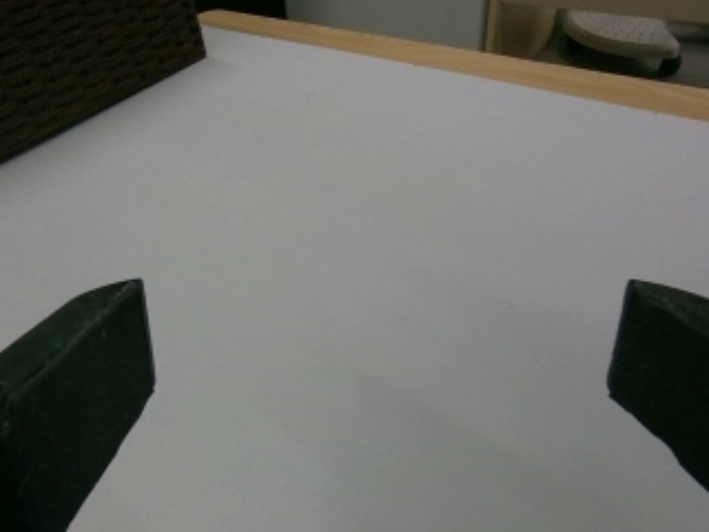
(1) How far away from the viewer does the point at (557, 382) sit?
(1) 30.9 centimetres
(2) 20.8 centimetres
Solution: (2) 20.8 centimetres
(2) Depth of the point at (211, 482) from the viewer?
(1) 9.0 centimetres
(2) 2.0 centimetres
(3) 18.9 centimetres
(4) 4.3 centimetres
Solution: (3) 18.9 centimetres
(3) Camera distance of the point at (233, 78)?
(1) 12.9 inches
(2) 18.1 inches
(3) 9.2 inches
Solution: (2) 18.1 inches
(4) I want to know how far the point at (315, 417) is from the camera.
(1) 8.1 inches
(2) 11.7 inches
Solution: (1) 8.1 inches
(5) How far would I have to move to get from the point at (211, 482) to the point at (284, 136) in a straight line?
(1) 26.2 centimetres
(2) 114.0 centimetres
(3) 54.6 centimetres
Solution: (1) 26.2 centimetres
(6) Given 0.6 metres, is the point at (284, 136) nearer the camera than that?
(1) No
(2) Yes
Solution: (2) Yes
